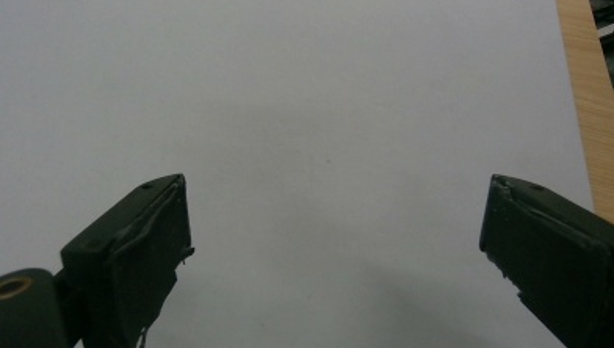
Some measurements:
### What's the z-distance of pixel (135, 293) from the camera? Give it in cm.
6.7 cm.

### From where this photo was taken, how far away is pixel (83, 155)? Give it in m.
0.159 m.

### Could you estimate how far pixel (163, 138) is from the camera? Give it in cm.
16.5 cm.

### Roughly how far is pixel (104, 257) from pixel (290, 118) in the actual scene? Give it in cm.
12.5 cm.

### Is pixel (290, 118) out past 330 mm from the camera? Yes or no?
No.

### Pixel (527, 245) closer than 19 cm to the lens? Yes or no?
Yes.

